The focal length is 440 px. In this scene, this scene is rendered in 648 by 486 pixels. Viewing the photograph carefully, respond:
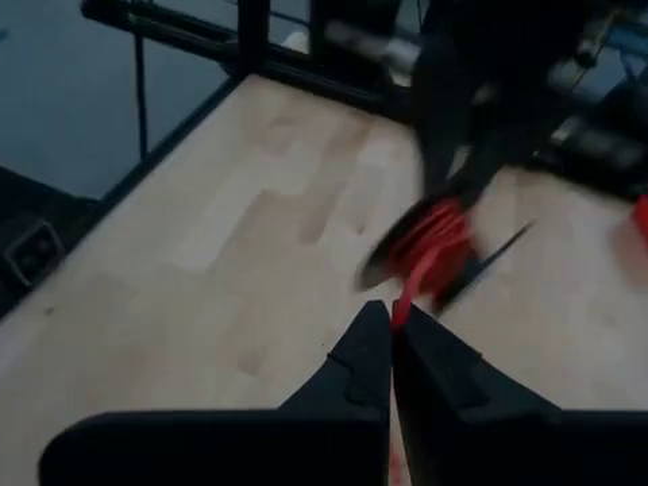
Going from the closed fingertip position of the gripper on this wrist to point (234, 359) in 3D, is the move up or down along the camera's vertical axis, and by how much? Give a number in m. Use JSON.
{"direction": "down", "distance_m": 0.078}

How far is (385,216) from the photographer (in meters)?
0.514

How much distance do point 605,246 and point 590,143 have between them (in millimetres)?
400

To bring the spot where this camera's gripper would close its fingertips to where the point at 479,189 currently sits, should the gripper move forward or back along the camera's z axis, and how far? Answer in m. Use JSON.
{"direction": "forward", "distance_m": 0.086}

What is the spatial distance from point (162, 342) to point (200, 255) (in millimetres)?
96

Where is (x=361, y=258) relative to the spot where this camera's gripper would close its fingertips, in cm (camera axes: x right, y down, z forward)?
(2.3, -0.3, 35.9)

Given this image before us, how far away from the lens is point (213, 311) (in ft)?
1.305

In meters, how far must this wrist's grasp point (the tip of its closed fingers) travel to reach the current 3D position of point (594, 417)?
0.075

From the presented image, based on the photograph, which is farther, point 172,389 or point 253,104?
point 253,104

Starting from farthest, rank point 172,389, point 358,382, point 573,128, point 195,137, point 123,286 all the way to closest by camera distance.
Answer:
point 195,137 > point 123,286 > point 172,389 > point 573,128 > point 358,382

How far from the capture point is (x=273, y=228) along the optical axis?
47.5cm

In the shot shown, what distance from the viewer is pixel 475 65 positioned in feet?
0.649

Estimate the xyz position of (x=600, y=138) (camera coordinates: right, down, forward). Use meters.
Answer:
(0.140, -0.053, 0.214)

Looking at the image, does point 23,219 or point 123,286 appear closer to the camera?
point 23,219

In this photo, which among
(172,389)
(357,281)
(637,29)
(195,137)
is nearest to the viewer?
(172,389)

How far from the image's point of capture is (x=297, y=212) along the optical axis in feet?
1.627

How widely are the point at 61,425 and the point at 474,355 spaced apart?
34.1cm

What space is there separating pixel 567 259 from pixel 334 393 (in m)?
0.544

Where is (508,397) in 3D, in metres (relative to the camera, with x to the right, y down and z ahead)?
(0.026, 0.021, 0.059)

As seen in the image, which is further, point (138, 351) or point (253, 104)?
point (253, 104)

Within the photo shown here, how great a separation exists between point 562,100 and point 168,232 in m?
0.370

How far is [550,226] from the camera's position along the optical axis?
552 millimetres

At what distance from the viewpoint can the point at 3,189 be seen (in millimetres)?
609

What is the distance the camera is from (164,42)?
0.695 m

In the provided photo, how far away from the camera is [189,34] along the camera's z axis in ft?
2.266

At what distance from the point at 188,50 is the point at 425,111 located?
1.964 feet

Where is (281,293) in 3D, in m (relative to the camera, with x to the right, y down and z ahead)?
(-0.040, 0.048, 0.421)
